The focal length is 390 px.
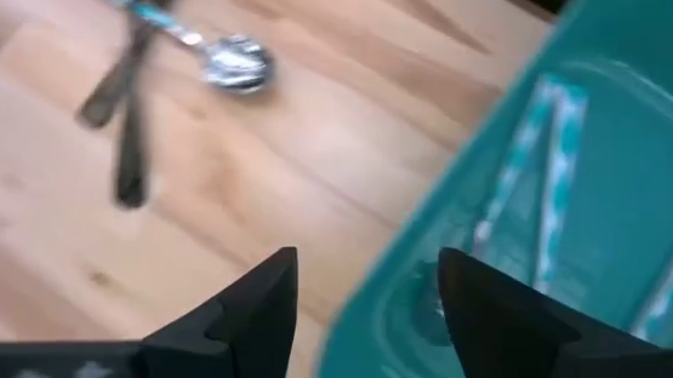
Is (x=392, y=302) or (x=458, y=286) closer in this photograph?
(x=458, y=286)

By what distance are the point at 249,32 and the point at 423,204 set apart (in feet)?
0.525

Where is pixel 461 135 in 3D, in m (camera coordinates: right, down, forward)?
(0.079, -0.034, 0.248)

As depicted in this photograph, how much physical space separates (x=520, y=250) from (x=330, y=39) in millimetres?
179

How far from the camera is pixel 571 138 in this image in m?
0.243

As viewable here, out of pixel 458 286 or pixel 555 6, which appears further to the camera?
pixel 555 6

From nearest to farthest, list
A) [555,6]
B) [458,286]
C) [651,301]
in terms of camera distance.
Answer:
[458,286] → [651,301] → [555,6]

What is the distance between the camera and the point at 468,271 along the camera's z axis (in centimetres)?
8.7

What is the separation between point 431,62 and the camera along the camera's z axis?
25.6 centimetres

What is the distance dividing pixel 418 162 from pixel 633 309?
0.150 metres

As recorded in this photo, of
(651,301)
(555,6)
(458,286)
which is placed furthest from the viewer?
(555,6)

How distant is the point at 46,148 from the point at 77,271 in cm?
8.4

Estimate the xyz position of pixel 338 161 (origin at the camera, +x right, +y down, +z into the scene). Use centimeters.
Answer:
(0.1, -1.7, 24.7)

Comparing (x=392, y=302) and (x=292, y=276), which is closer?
(x=292, y=276)

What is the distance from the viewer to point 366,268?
0.237m

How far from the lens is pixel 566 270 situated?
231mm

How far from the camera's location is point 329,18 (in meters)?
0.261

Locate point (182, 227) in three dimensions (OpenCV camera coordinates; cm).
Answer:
(-9.6, 2.4, 24.2)

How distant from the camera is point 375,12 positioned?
0.858 ft

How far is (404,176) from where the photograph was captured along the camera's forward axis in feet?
0.804

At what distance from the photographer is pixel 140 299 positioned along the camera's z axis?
236 millimetres

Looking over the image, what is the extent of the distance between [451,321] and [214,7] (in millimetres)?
255

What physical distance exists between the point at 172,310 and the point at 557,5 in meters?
0.310
